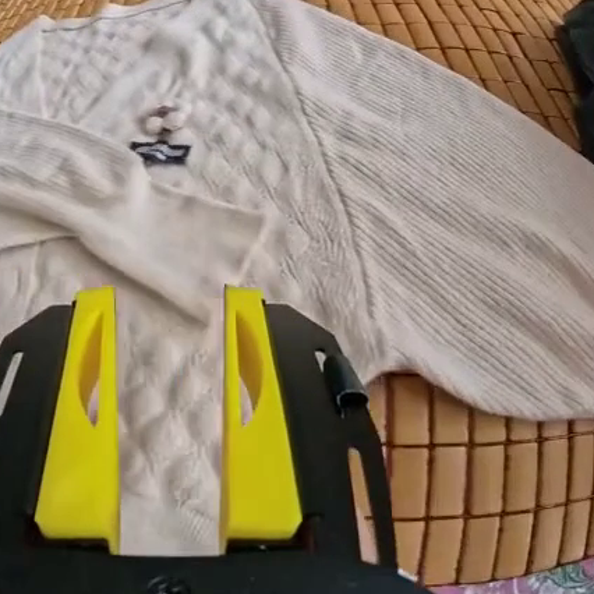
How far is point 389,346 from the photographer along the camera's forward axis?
21.9 cm

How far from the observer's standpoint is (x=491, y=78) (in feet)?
0.98

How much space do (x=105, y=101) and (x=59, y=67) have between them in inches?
4.11

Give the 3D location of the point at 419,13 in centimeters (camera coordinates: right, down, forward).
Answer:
(14.1, -27.0, 32.9)

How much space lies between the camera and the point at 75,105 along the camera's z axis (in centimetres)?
29.5

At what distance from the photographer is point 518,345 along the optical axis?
0.22 metres

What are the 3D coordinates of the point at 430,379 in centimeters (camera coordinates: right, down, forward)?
(7.6, 4.5, 21.6)

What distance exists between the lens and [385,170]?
0.845ft

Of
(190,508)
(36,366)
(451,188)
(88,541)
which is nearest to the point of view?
(88,541)

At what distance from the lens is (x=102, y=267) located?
0.762 ft

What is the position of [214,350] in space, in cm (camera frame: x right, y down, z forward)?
(-4.7, 3.1, 22.0)

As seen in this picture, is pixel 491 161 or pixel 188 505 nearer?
pixel 188 505

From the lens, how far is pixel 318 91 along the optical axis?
28.5cm

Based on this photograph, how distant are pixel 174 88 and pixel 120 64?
0.269 feet

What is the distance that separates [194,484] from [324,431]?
145 millimetres

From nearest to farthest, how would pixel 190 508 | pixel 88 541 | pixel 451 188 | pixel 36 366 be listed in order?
pixel 88 541 < pixel 36 366 < pixel 190 508 < pixel 451 188

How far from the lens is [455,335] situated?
22.6cm

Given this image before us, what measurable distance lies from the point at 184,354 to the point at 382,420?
11.8 centimetres

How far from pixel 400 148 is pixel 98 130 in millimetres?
241

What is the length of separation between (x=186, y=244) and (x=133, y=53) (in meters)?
0.24

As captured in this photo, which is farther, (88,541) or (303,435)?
(303,435)

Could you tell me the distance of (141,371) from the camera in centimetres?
21.0

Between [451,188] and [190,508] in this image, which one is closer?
[190,508]
